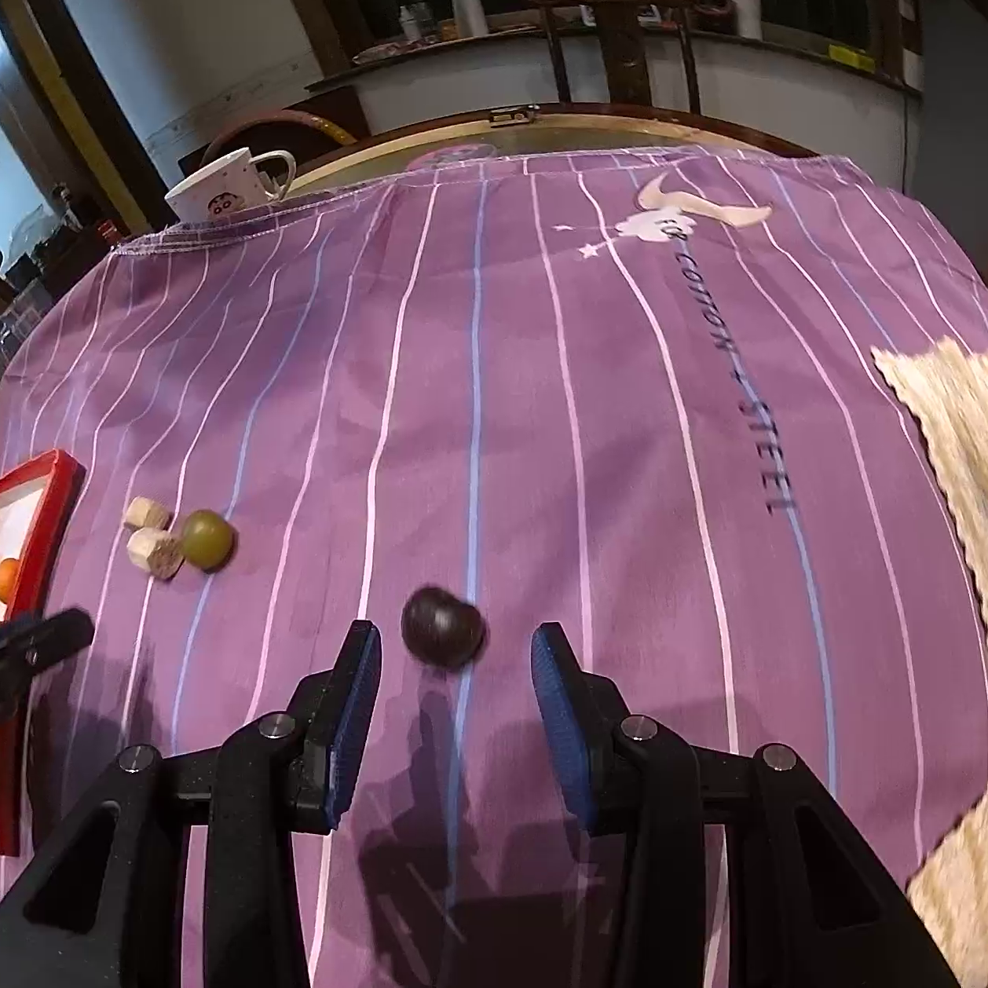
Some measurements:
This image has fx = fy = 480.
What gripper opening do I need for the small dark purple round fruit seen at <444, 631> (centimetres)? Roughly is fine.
~3 centimetres.

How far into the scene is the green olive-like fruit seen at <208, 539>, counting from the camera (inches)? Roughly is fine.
~8 inches.

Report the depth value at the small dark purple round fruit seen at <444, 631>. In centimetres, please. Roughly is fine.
~15 centimetres.

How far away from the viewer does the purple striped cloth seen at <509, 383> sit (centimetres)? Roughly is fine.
~22 centimetres.

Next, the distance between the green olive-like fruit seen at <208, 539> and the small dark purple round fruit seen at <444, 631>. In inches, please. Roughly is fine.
~5 inches.

